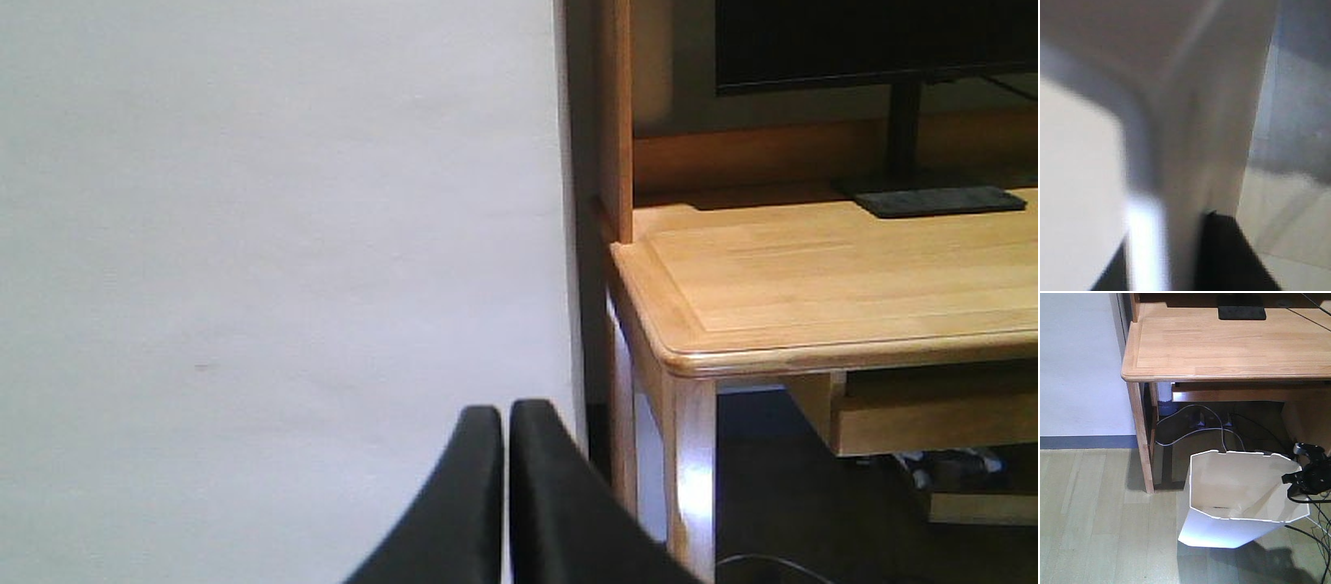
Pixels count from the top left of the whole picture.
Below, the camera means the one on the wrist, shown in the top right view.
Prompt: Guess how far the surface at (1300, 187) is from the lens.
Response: 0.624 m

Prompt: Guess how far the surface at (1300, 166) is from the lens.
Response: 0.614 m

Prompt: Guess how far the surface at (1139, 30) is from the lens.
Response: 0.075 m

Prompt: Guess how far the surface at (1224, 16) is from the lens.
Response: 0.104 m

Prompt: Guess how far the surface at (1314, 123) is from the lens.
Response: 0.594 m

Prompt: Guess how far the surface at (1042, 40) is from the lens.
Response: 0.064 m

